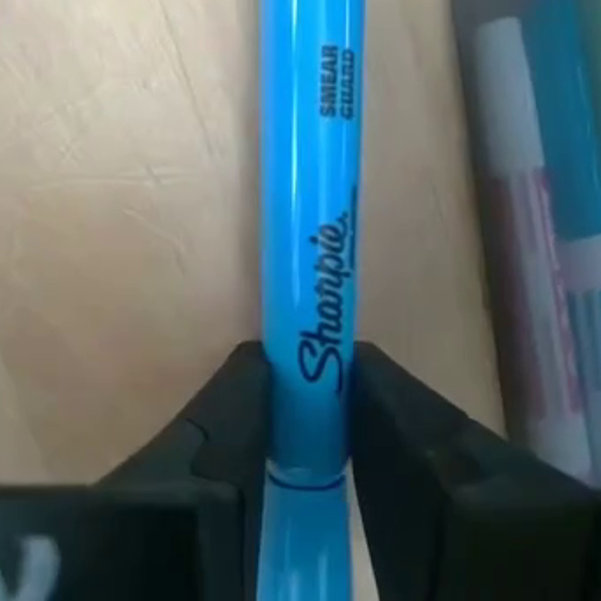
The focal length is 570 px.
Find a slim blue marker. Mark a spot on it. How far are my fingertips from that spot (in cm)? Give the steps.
Where the fingertips would meet: at (307, 383), depth ~ 10.9 cm
Slim blue marker: at (315, 118), depth ~ 8.6 cm
Forward = object depth - fingertip depth = 8.6 - 10.9 = -2.3 cm
Right of the fingertips ~ -0.1 cm
Down from the fingertips ~ -4.4 cm
Total distance = sqrt(forward**2 + right**2 + down**2) = sqrt((-2.3)**2 + (-0.1)**2 + (-4.4)**2) = 5.0 cm
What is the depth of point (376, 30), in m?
0.094
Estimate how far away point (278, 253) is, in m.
0.089
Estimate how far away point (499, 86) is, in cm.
10.1
